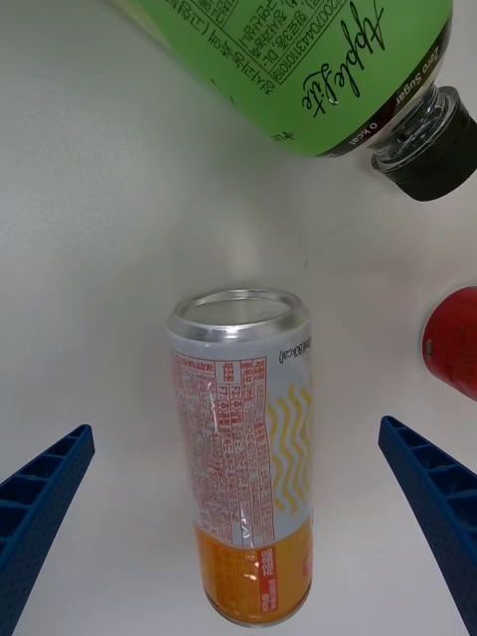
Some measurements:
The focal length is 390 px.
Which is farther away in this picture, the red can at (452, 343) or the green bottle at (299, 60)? The red can.
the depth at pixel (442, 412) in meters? Roughly 0.224 m.
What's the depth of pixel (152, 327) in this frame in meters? Roughly 0.164 m.
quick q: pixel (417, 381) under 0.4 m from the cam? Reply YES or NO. YES.
